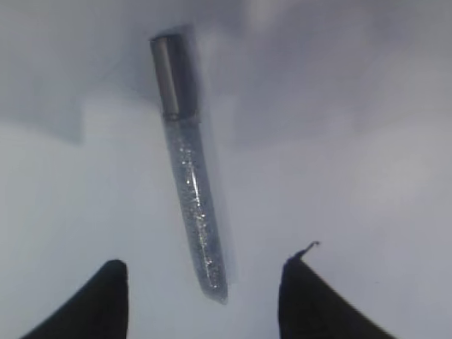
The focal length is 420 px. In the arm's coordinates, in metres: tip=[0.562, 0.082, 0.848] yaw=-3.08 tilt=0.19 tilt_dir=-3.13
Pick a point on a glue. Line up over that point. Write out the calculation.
Glue: pixel (192, 200)
Spot straight below the gripper: (170, 183)
Gap right in the image ≈ 0.008 m
Gap up in the image ≈ -0.004 m
Image right, in the arm's axes = (cos(yaw), sin(yaw)) = (cos(-3.08), sin(-3.08)) = (-0.998, -0.062)
Image up, in the arm's axes = (-sin(yaw), cos(yaw)) = (0.062, -0.998)
Move = gap right × image right + gap up × image up = 0.008 × (-0.998, -0.062) + (-0.004) × (0.062, -0.998) = (-0.008, 0.003) m
Target = tip + move = (0.562, 0.082) + (-0.008, 0.003) = (0.554, 0.085) m
Distance to move = √((-0.008)² + 0.003²) = 0.009 m
Lined up already (within 0.02 m)? 0.009 < 0.02, so yes
